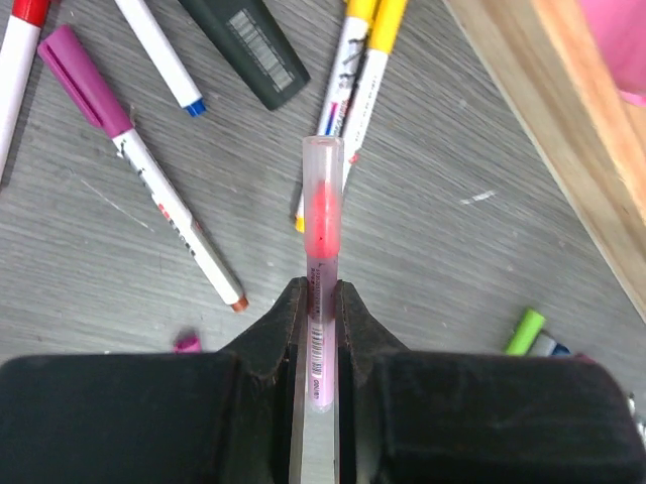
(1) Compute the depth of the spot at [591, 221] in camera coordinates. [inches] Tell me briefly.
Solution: 9.9 in from the camera.
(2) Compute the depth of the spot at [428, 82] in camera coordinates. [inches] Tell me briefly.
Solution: 7.8 in from the camera.
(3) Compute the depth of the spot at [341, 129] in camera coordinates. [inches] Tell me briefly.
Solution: 7.4 in from the camera.
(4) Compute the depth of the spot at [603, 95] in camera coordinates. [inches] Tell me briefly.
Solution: 6.7 in from the camera.
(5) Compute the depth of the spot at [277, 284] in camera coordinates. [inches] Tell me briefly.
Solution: 8.4 in from the camera.
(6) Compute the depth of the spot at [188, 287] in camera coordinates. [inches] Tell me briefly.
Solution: 7.9 in from the camera.
